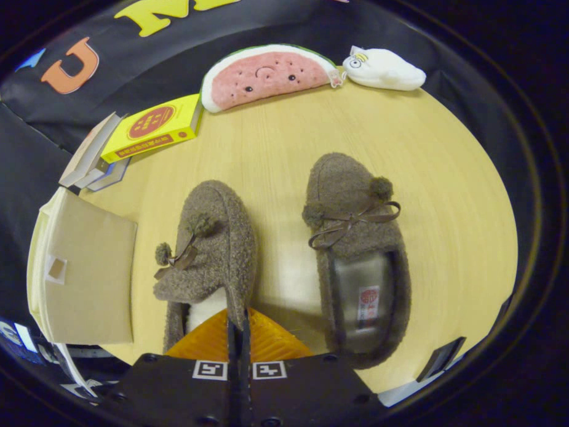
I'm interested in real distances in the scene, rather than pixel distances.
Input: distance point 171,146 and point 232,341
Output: 45.0 centimetres
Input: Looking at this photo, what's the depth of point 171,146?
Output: 37.6 centimetres
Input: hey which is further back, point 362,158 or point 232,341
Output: Point 362,158
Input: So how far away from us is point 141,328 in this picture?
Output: 19.9 centimetres
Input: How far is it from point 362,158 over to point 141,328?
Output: 45.3 centimetres
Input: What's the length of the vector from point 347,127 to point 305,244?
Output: 23.6 centimetres
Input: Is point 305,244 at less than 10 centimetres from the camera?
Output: Nope
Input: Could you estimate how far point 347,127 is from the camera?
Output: 29.5 centimetres
